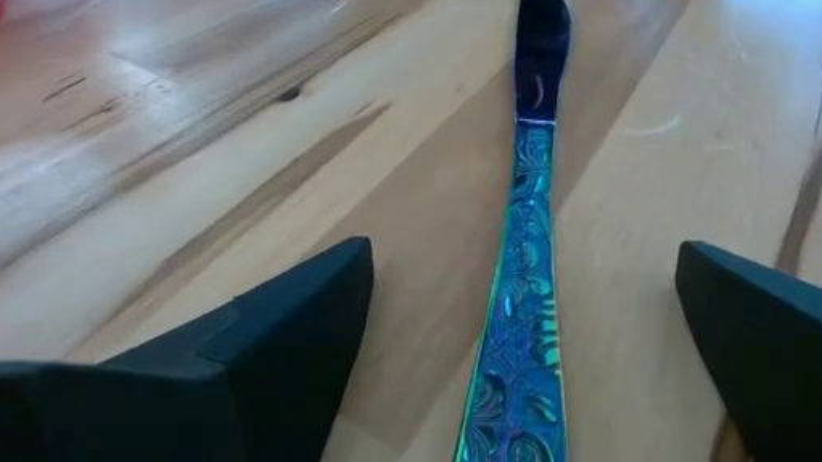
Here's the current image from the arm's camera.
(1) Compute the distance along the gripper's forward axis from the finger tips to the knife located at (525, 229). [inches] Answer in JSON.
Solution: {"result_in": 0.3}
